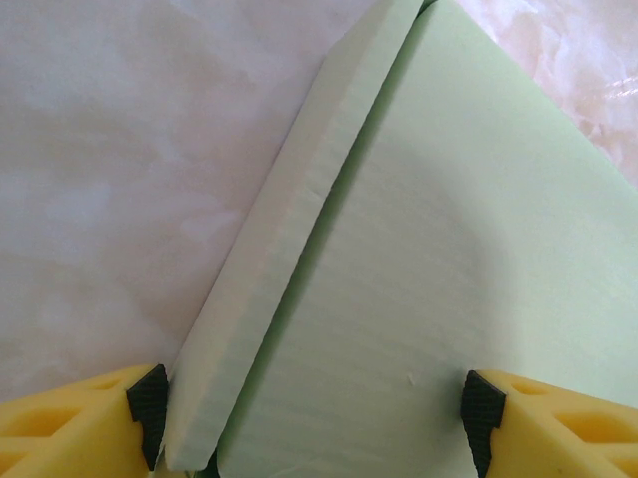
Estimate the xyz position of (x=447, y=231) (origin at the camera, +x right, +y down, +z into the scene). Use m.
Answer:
(0.030, -0.002, 0.093)

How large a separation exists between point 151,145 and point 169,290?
36 mm

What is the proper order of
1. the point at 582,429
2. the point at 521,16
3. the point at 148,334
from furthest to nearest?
the point at 521,16 > the point at 148,334 > the point at 582,429

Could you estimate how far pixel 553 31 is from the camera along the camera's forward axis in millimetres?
157

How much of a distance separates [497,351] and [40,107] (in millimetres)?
124

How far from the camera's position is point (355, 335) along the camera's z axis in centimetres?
8.4

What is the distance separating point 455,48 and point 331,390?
0.08 m

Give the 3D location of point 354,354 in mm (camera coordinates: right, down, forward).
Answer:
(8, 25, 84)

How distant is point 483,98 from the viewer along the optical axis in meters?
0.09

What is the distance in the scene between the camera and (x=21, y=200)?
3.27 inches

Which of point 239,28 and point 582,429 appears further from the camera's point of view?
point 239,28

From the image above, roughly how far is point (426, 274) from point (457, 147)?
30 millimetres

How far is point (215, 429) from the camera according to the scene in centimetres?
7.3

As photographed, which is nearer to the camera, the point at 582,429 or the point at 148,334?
the point at 582,429

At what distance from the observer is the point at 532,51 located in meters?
0.15

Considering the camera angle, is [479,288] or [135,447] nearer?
[135,447]

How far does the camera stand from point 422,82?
8.5 centimetres

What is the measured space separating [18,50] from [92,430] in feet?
0.26

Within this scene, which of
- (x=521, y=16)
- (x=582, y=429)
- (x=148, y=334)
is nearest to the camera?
(x=582, y=429)

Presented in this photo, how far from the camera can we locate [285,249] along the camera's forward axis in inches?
2.98

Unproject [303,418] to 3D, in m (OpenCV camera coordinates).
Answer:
(-0.003, 0.037, 0.080)

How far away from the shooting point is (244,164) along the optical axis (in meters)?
0.10

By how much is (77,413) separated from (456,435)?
8.4cm
